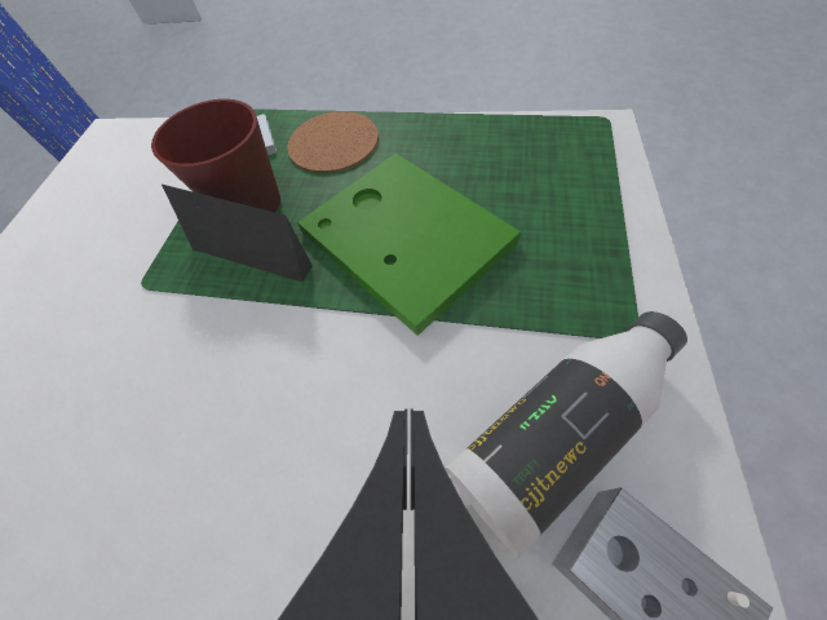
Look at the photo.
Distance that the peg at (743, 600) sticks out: 6 mm
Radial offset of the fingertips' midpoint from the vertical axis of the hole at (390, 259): 162 mm
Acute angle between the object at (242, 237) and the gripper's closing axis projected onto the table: 21 degrees
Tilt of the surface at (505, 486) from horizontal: 1 degree
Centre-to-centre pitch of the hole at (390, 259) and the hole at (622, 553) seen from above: 230 mm
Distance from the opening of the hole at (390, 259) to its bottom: 10 mm
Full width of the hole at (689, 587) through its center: 7 mm
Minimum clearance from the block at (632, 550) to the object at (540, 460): 11 mm
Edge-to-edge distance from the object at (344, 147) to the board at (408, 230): 31 mm
